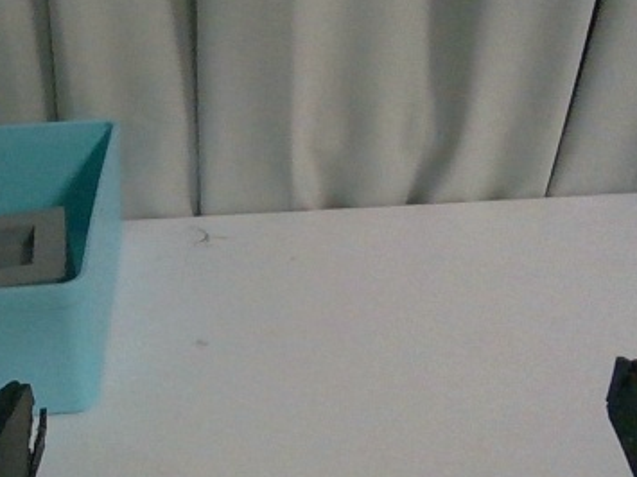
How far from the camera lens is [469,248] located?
618mm

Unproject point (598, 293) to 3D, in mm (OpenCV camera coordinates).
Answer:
(212, 42, 571)

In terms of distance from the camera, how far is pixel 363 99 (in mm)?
615

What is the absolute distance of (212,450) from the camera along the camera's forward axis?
0.42 meters

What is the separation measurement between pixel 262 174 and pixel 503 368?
26.1 cm

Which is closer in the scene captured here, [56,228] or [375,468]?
[375,468]

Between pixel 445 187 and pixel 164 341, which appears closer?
pixel 164 341

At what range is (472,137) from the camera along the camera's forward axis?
2.119 feet

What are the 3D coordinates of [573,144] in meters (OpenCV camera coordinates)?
(0.227, -0.085, 0.671)

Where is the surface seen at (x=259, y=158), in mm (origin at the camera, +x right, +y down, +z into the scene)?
(-52, -69, 617)

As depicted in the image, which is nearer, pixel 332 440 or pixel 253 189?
pixel 332 440

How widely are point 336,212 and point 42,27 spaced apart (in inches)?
11.76

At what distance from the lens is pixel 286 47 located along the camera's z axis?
555 millimetres

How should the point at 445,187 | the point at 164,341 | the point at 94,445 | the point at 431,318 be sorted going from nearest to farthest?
the point at 94,445, the point at 164,341, the point at 431,318, the point at 445,187

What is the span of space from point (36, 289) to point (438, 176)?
0.41m

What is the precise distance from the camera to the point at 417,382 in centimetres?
47.8

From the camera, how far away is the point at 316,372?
0.48 meters

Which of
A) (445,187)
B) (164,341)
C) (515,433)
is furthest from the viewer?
(445,187)

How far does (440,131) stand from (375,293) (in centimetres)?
17.8

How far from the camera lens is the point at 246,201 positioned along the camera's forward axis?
646 millimetres

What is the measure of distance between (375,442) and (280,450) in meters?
0.06

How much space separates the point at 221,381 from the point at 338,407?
0.255ft

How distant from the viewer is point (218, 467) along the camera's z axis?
0.41 m
